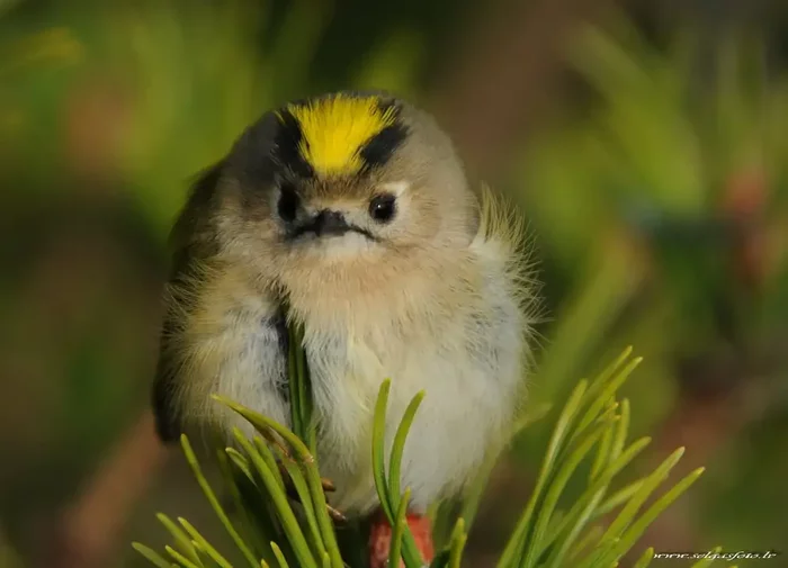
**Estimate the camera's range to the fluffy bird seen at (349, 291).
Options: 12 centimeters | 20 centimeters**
20 centimeters

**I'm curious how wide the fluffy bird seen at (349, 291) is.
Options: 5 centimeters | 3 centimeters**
5 centimeters

